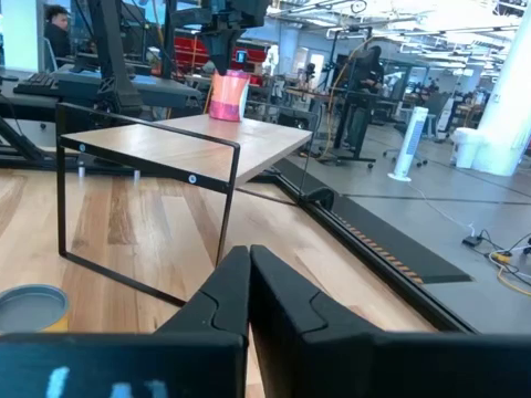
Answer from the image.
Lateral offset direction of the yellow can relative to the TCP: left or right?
left
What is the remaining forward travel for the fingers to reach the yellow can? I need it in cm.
15.1
